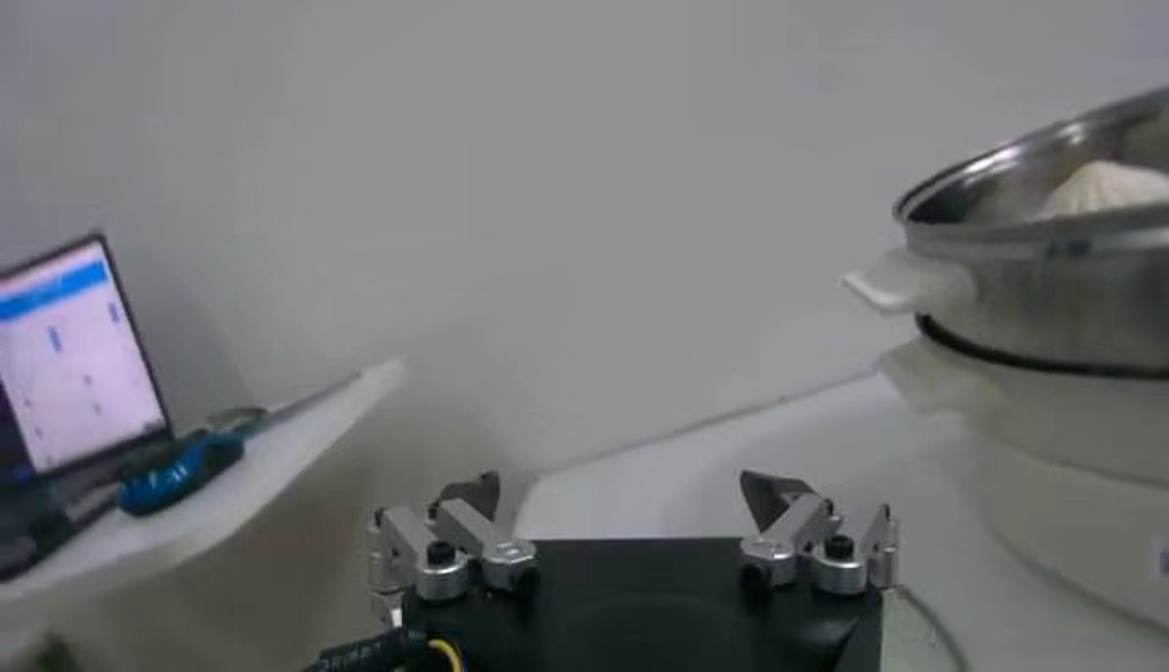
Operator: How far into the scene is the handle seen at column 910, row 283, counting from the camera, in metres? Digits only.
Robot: 0.315
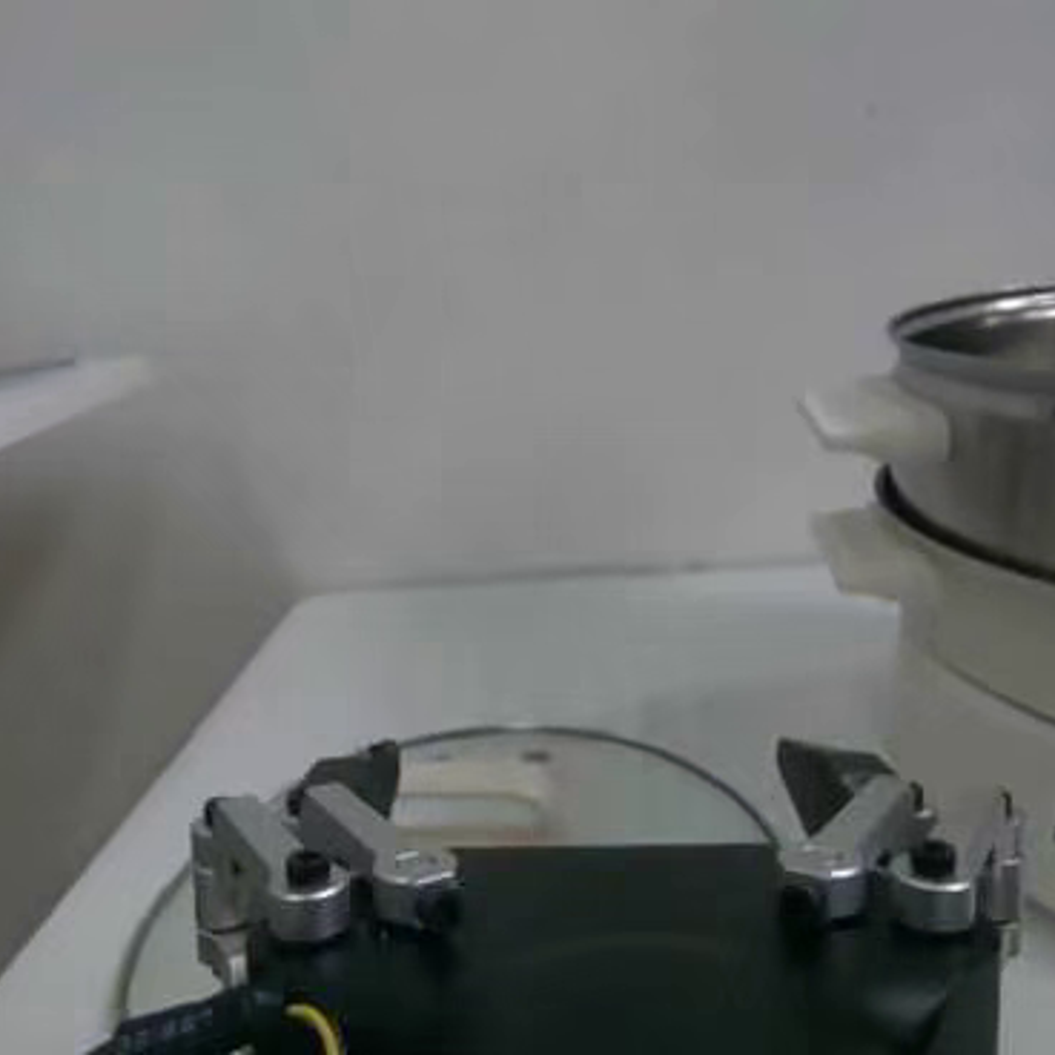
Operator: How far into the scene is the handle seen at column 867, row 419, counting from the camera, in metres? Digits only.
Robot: 0.370
